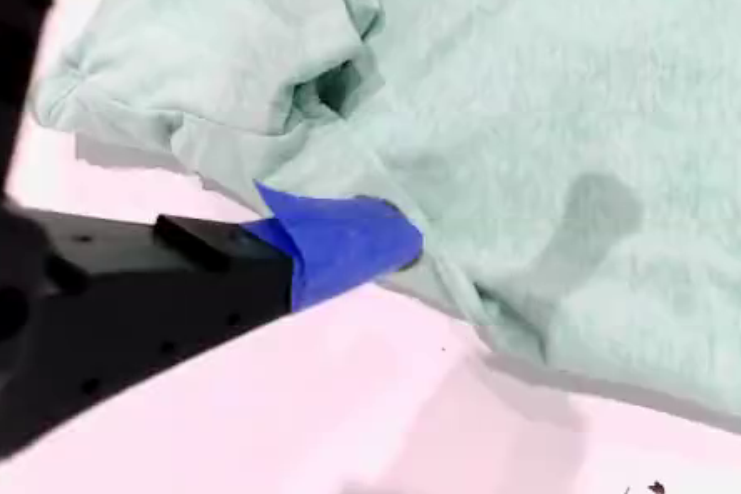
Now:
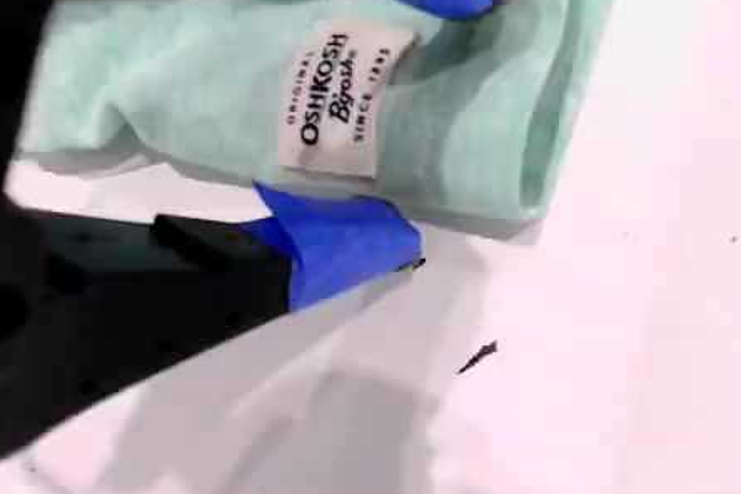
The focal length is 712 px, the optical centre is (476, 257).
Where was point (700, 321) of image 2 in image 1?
out of view
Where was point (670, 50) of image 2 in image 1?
out of view
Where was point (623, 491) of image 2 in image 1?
out of view
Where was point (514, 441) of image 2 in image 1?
out of view
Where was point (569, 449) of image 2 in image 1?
out of view
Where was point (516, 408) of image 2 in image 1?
out of view
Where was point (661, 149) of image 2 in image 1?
out of view
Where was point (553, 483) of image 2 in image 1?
out of view
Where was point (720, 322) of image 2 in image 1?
out of view
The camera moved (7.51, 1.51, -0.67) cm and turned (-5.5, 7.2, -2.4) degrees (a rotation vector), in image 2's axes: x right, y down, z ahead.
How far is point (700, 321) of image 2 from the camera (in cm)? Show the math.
Same point in image 1: out of view, so can't triangulate
Depth by eye ≈ 9.8 cm
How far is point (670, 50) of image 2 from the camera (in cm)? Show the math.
Same point in image 1: out of view, so can't triangulate
Depth by eye ≈ 10.8 cm
